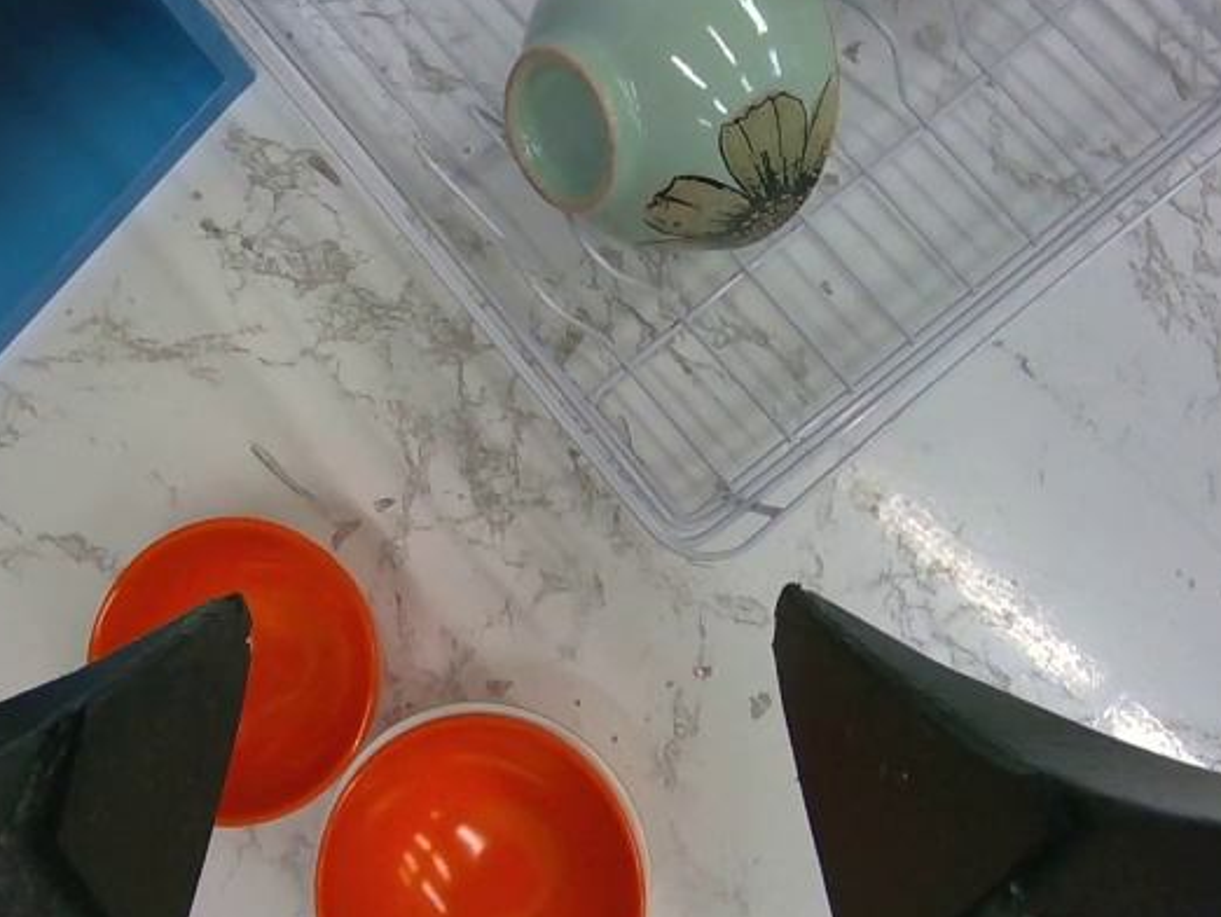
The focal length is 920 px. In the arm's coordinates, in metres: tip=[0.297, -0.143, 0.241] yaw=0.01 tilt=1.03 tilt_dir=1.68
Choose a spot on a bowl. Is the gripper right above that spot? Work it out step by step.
Bowl: at (483, 855)
Where the gripper would land: (606, 621)
Gap right in the picture ≈ -0.042 m
Gap up in the picture ≈ -0.084 m
Picture right, in the arm's axes = (cos(yaw), sin(yaw)) = (cos(0.01), sin(0.01)) = (1.000, 0.010)
Picture up, in the arm's axes = (-sin(yaw), cos(yaw)) = (-0.010, 1.000)
Move = gap right × picture right + gap up × picture up = -0.042 × (1.000, 0.010) + (-0.084) × (-0.010, 1.000) = (-0.041, -0.084) m
New position = tip + move = (0.297, -0.143) + (-0.041, -0.084) = (0.256, -0.227) m
Distance to move = √((-0.041)² + (-0.084)²) = 0.093 m
Lined up (within 0.02 m)? 0.093 ≥ 0.02, so no
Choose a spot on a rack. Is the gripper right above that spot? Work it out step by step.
Rack: at (1044, 85)
Where the gripper would land: (606, 621)
Gap right in the picture ≈ 0.183 m
Gap up in the picture ≈ 0.216 m
Picture right, in the arm's axes = (cos(yaw), sin(yaw)) = (cos(0.01), sin(0.01)) = (1.000, 0.010)
Picture up, in the arm's axes = (-sin(yaw), cos(yaw)) = (-0.010, 1.000)
Move = gap right × picture right + gap up × picture up = 0.183 × (1.000, 0.010) + 0.216 × (-0.010, 1.000) = (0.181, 0.218) m
New position = tip + move = (0.297, -0.143) + (0.181, 0.218) = (0.478, 0.075) m
Distance to move = √(0.181² + 0.218²) = 0.283 m
Lined up (within 0.02 m)? 0.283 ≥ 0.02, so no
